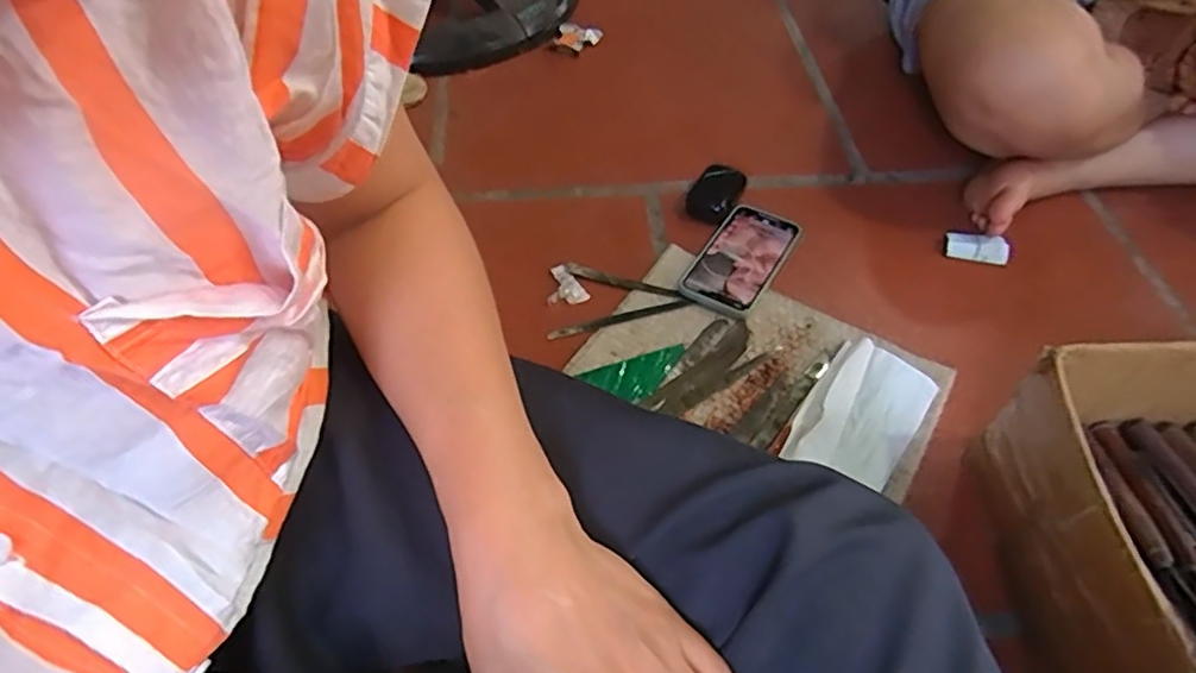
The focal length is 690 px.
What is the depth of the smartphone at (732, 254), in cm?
74.1
